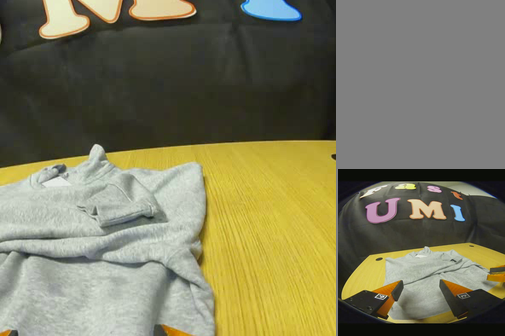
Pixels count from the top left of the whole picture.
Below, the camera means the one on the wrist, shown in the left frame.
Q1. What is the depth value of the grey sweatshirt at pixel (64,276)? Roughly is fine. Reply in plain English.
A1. The grey sweatshirt at pixel (64,276) sits 23 centimetres from the camera.

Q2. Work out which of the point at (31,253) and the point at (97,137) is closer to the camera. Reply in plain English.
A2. The nearer to the camera, of the point at (31,253) and the point at (97,137), is the point at (31,253).

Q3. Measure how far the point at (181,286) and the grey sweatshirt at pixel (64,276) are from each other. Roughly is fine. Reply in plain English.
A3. A string stretched from the point at (181,286) to the grey sweatshirt at pixel (64,276) would measure 12 centimetres.

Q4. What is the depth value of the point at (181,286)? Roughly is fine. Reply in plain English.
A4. The distance between the camera and the point at (181,286) comes out to 22 centimetres.

